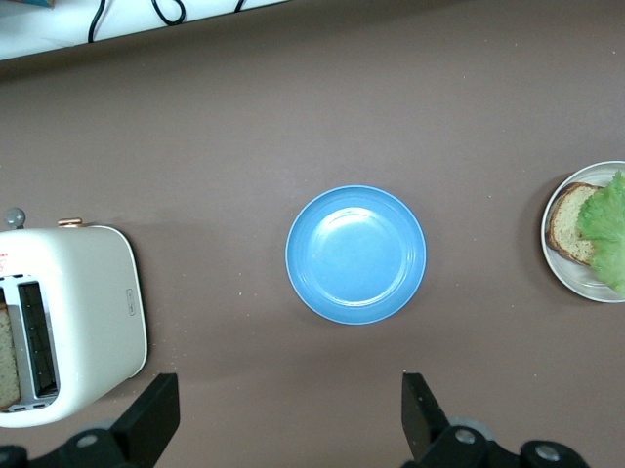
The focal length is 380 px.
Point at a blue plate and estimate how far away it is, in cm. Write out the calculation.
Location: (354, 243)
Edge pixels: (285, 254), (425, 254)
Size in the image = 425 - 285 = 140 px
True size ~ 19.9 cm
Distance from the camera = focal length * true size / size in the image = 380 * 19.9 / 140 = 54.0 cm
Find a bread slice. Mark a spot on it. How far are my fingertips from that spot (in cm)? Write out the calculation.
Where the fingertips would meet: pixel (291, 380), depth ~ 16.4 cm
Bread slice: pixel (562, 236), depth ~ 52.8 cm
Ahead = object depth - fingertip depth = 52.8 - 16.4 = 36.4 cm
Right of the fingertips ~ 35.8 cm
Down from the fingertips ~ -6.5 cm
Total distance = sqrt(ahead**2 + right**2 + down**2) = sqrt(36.4**2 + 35.8**2 + (-6.5)**2) = 51.5 cm
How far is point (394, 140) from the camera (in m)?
0.556
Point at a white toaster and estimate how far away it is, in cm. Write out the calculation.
Location: (68, 277)
Edge pixels: (10, 323), (144, 323)
Size in the image = 144 - 10 = 134 px
True size ~ 16.1 cm
Distance from the camera = focal length * true size / size in the image = 380 * 16.1 / 134 = 45.7 cm
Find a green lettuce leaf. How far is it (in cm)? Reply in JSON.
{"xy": [602, 214], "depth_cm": 50.7}
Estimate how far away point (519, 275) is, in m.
0.553
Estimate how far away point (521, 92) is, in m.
0.547
